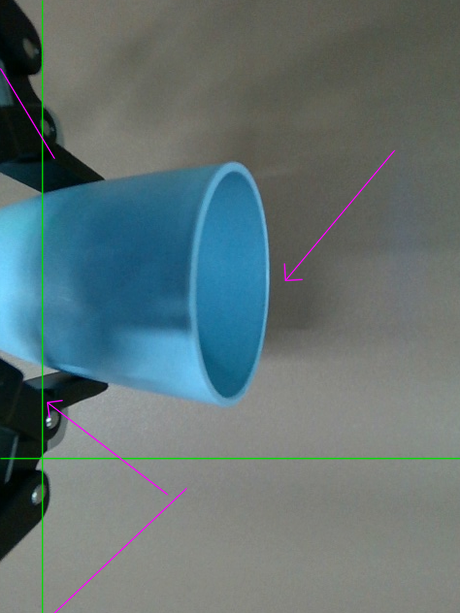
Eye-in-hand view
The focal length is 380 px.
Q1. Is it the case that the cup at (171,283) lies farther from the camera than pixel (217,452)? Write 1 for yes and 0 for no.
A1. 0

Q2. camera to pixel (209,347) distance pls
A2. About 157 millimetres.

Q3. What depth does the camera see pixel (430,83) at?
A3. Looks like 172 millimetres.

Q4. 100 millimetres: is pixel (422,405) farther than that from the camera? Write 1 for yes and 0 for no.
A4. 1

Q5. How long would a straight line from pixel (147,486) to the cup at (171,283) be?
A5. approx 156 millimetres

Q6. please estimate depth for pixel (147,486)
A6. 208 millimetres or so.

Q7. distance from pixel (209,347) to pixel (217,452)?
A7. The distance is about 74 millimetres.

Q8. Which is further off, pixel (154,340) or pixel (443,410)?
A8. Pixel (443,410) is more distant.

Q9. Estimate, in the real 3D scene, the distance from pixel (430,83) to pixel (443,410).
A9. It comes to 153 millimetres.

